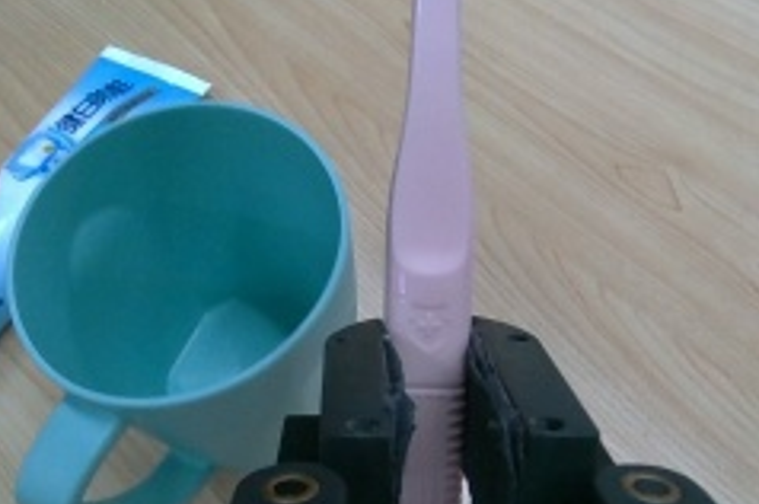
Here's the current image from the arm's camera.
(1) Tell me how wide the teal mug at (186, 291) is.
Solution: I'd put it at 8.3 centimeters.
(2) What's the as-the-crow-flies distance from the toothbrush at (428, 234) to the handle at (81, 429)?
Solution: Estimated: 11.1 centimeters.
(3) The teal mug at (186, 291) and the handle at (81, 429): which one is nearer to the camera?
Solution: Looks like the handle.
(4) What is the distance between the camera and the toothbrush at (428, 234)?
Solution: It's roughly 8.7 centimeters from the lens.
